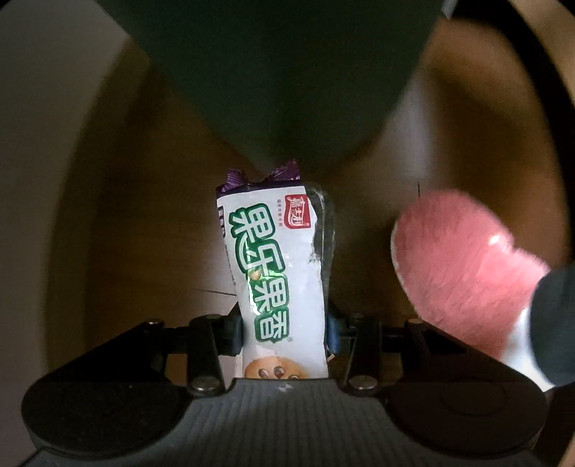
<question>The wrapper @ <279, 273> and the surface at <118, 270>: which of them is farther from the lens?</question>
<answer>surface at <118, 270></answer>
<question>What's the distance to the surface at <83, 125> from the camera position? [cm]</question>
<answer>23.5</answer>
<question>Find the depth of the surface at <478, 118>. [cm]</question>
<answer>25.4</answer>
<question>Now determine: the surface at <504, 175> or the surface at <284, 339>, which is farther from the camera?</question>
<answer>surface at <504, 175></answer>
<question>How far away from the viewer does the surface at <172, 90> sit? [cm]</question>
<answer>28.8</answer>
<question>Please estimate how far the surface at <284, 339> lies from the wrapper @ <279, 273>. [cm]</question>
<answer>2.9</answer>
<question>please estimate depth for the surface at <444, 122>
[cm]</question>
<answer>25.6</answer>
